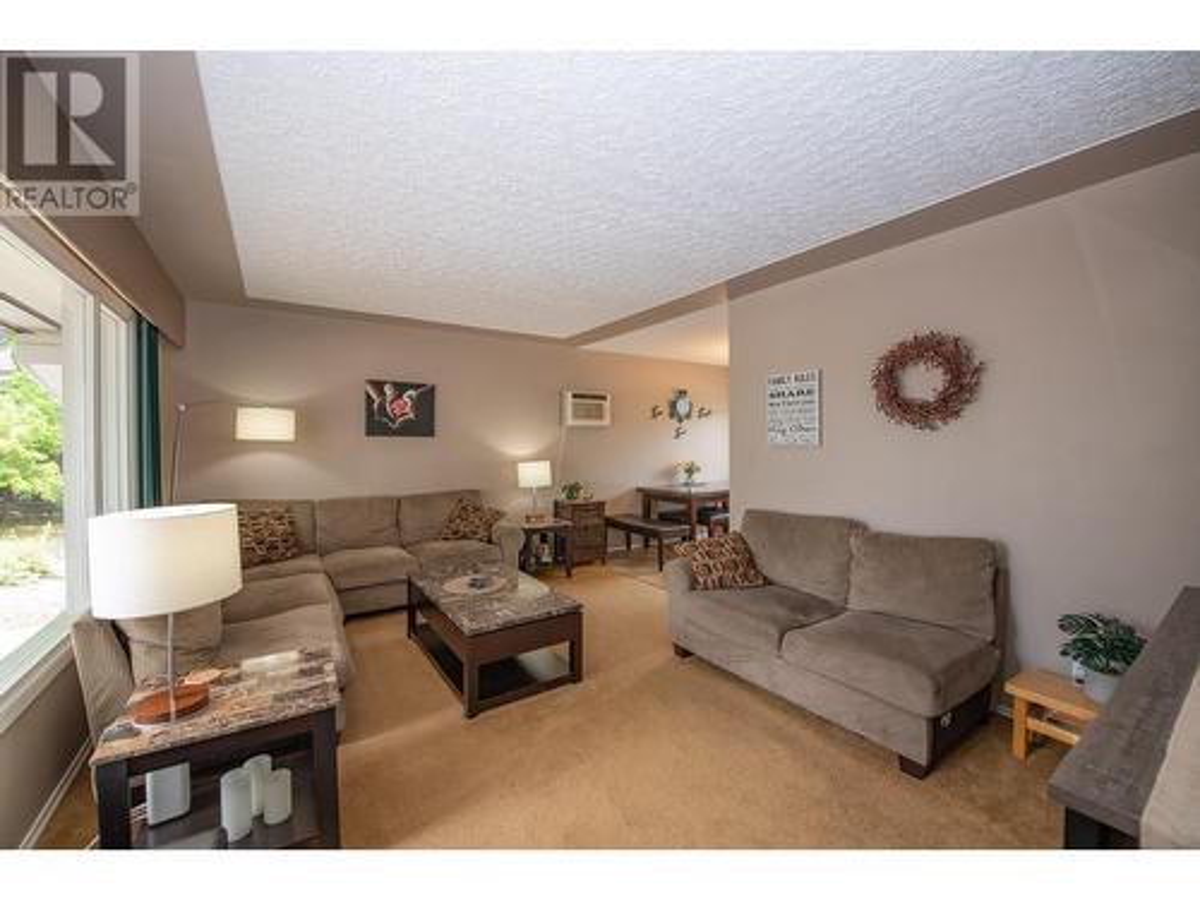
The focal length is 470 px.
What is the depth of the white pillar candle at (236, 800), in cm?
140.7
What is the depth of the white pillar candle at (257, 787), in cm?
148.4
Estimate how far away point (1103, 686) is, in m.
1.855
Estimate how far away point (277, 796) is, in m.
1.486
